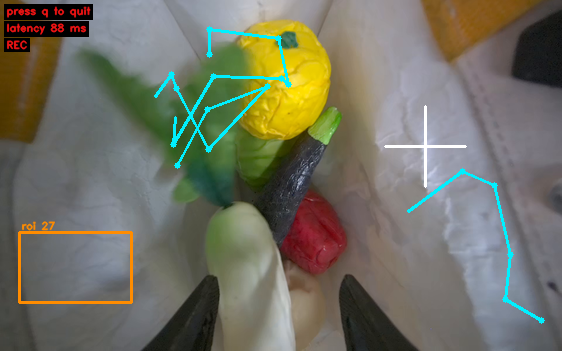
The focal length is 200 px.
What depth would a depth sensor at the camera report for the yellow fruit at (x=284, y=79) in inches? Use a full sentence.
In camera coordinates, the yellow fruit at (x=284, y=79) has a depth of 4.4 inches.

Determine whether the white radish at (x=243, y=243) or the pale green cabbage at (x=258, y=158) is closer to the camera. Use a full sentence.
Looking at the white radish at (x=243, y=243) and the pale green cabbage at (x=258, y=158), what sits nearer the lens is the white radish.

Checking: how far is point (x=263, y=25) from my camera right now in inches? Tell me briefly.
The camera is separated from point (x=263, y=25) by 4.7 inches.

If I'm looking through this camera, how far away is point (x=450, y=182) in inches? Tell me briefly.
From the lens, point (x=450, y=182) is about 3.4 inches away.

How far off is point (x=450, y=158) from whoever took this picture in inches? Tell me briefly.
The picture puts point (x=450, y=158) at a depth of 3.4 inches.

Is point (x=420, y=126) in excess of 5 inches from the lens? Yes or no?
no

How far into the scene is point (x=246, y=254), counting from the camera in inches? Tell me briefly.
Point (x=246, y=254) is at a depth of 4.7 inches.

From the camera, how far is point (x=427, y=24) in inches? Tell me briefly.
The z-distance from the camera to point (x=427, y=24) is 3.2 inches.

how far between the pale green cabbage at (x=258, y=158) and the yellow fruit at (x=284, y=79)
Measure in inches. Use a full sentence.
The Euclidean distance from the pale green cabbage at (x=258, y=158) to the yellow fruit at (x=284, y=79) measures 2.8 inches.

